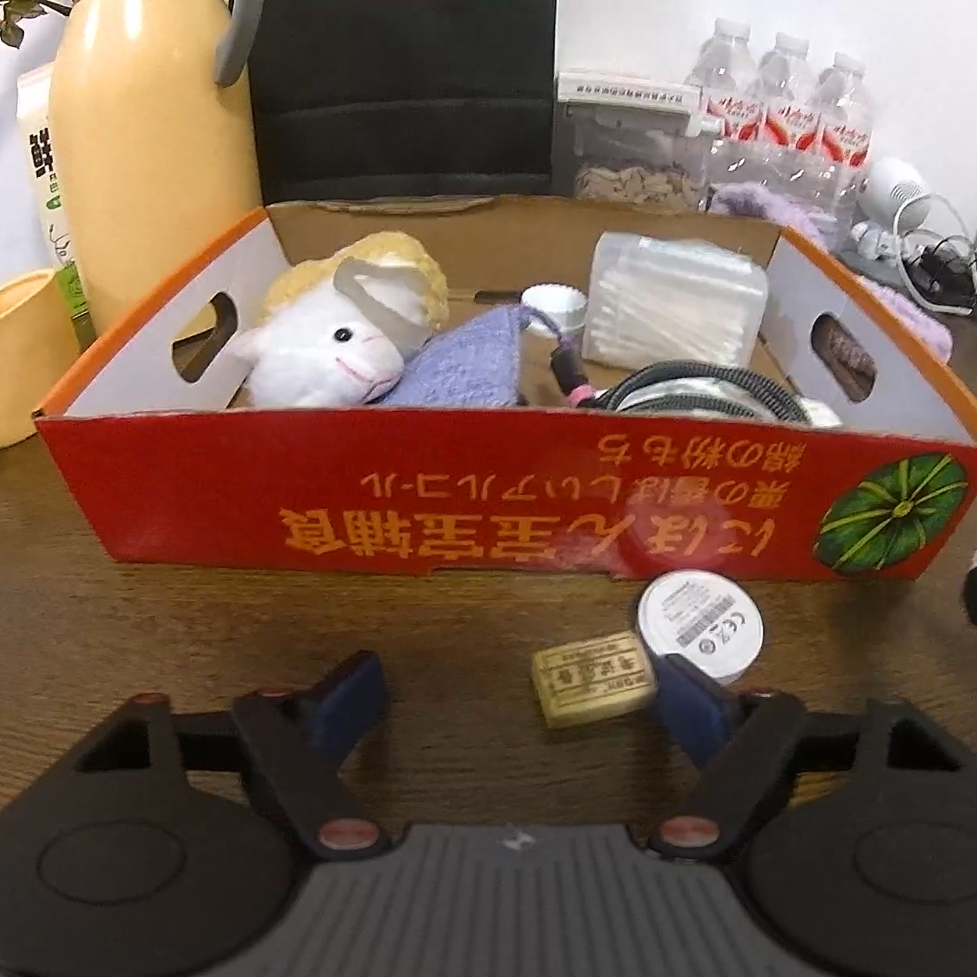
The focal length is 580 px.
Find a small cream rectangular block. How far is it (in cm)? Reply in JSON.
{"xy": [592, 687], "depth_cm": 15.2}
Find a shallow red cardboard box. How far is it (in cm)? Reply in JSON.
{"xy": [447, 507], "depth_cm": 16.5}
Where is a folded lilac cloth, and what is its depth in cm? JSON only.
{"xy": [463, 367], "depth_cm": 18.3}
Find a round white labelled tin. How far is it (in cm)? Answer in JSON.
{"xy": [701, 628], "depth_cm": 17.0}
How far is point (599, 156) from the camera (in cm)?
37.6
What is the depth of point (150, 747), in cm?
7.4
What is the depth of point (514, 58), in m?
0.323
